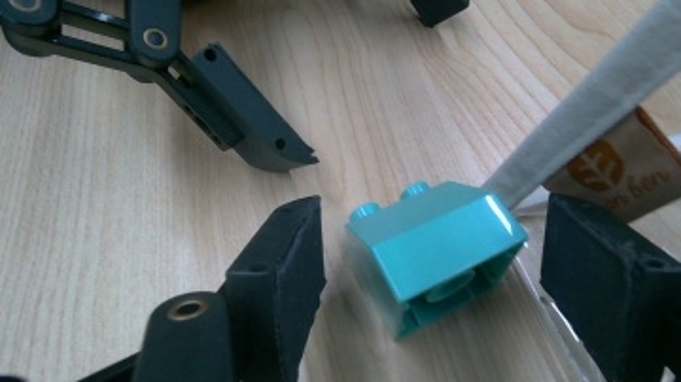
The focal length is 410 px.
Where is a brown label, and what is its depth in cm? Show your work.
Pixel: (623, 171)
Edges: (593, 144), (647, 212)
Span in pixels = sqrt((647 - 593)**2 + (212 - 144)**2) = 87 px
Physical span ~ 1.7 cm
Depth = focal length * physical span / span in pixels = 410 * 1.7 / 87 = 8.0 cm
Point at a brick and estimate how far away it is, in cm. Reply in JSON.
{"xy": [437, 246], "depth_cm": 8.5}
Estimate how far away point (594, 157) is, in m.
0.083
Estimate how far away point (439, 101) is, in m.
0.153
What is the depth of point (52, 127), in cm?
14.0
